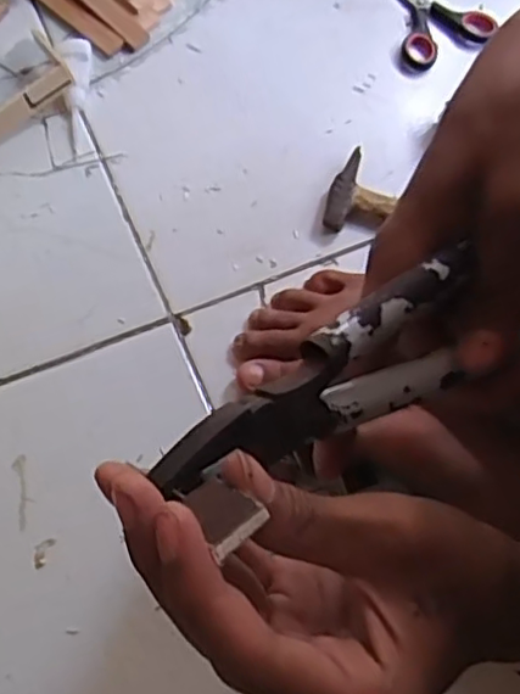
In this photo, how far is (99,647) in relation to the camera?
46.3 cm

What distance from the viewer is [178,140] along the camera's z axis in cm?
60.1

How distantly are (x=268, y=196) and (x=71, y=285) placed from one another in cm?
16.8

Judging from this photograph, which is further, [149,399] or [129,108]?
[129,108]

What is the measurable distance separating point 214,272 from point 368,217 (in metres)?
0.124

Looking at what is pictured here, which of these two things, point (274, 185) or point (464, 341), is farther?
point (274, 185)

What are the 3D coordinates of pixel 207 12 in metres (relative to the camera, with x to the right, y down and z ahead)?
(-0.046, -0.287, 0.648)

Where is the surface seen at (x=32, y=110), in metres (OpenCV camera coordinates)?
(-0.180, -0.187, 0.584)

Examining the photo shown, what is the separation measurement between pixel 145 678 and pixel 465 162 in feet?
1.181

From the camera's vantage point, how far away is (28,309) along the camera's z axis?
538 millimetres

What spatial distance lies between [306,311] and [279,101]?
0.653 ft

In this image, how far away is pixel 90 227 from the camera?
56.6 cm

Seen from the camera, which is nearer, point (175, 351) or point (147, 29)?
point (175, 351)

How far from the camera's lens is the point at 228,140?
605 millimetres

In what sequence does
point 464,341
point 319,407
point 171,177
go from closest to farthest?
point 319,407, point 464,341, point 171,177

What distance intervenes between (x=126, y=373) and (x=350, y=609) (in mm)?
313

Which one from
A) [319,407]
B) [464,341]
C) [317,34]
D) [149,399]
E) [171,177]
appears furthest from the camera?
[317,34]

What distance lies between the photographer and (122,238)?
566 mm

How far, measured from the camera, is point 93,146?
0.591 meters

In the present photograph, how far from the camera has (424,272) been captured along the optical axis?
0.281 metres

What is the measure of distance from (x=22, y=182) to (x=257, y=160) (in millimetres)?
186

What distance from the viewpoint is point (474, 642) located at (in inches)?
9.50

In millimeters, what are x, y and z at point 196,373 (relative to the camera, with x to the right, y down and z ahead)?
(-46, 19, 535)
